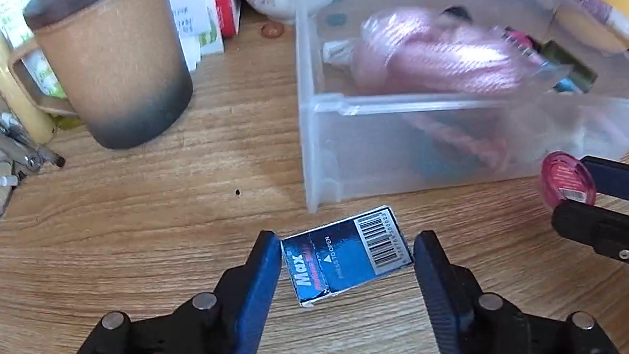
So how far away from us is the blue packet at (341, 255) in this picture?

12 centimeters

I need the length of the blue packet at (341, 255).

5 centimeters

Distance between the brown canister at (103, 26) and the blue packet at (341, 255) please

15 centimeters

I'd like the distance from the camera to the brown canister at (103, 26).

12 centimeters

